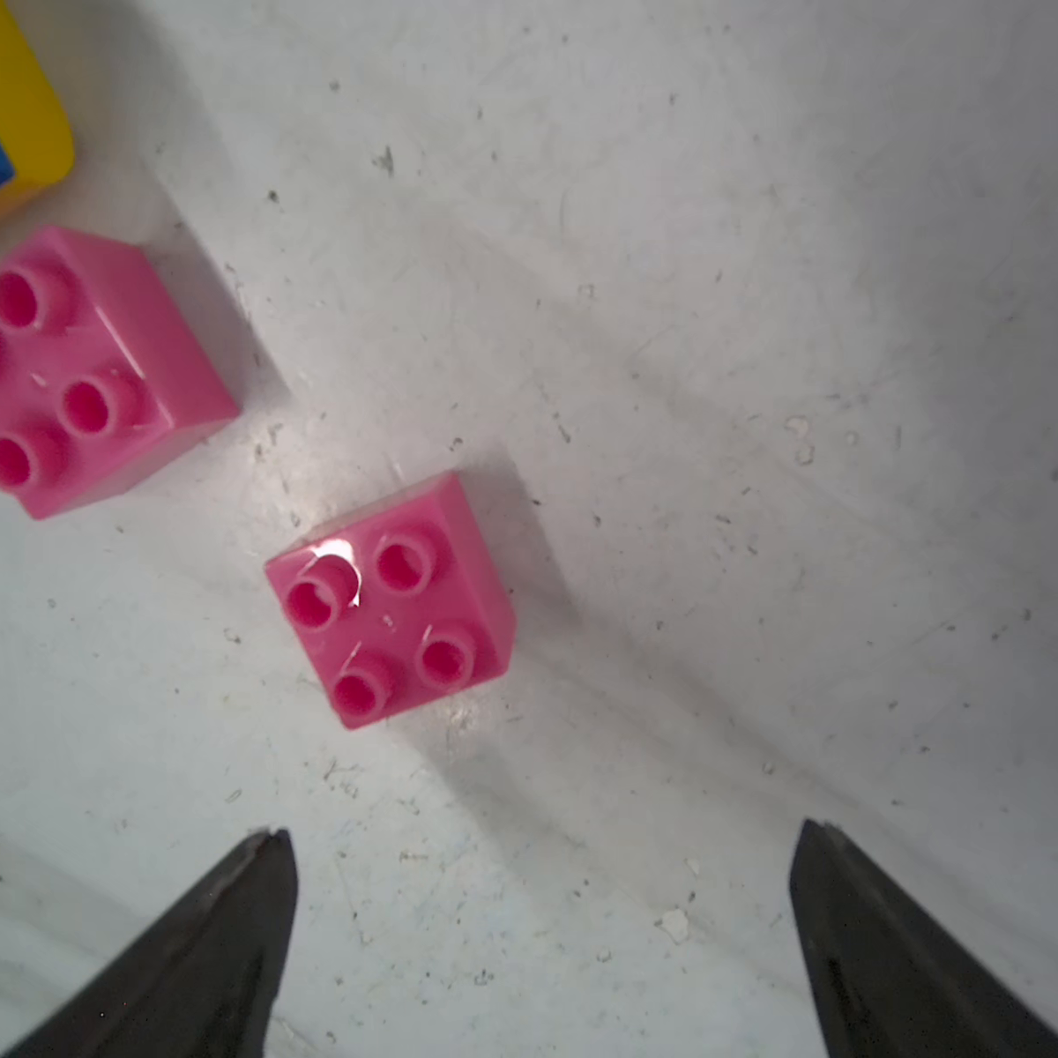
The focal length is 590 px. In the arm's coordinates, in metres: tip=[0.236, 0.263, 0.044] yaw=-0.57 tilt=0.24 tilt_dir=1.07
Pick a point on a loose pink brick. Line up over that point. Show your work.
Loose pink brick: at (392, 600)
Spot straight below the gripper: (543, 753)
Gap right in the image ≈ -0.024 m
Gap up in the image ≈ 0.038 m
Image right, in the arm's axes = (cos(yaw), sin(yaw)) = (cos(-0.57), sin(-0.57)) = (0.842, -0.540)
Image up, in the arm's axes = (-sin(yaw), cos(yaw)) = (0.540, 0.842)
Move = gap right * image right + gap up * image up = -0.024 * (0.842, -0.540) + 0.038 * (0.540, 0.842) = (0.000, 0.045) m
New position = tip + move = (0.236, 0.263) + (0.000, 0.045) = (0.236, 0.308) m
Length of the move = sqrt(0.000^2 + 0.045^2) = 0.045 m
Lined up before the move (within 0.02 m)? 0.045 >= 0.02, so no
